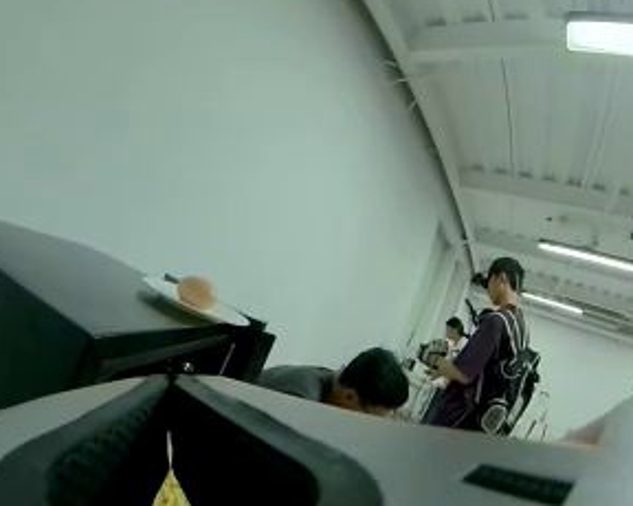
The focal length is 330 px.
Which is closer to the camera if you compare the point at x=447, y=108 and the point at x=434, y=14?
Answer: The point at x=434, y=14
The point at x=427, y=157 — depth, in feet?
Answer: About 10.4 feet
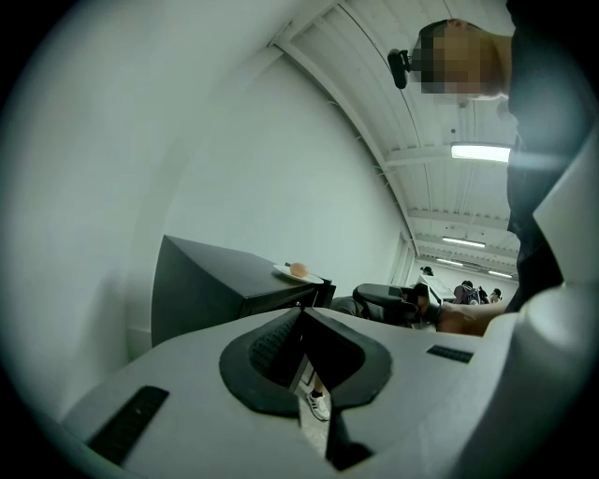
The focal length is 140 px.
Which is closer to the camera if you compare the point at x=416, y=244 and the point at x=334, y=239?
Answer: The point at x=334, y=239
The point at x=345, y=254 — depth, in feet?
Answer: About 5.5 feet
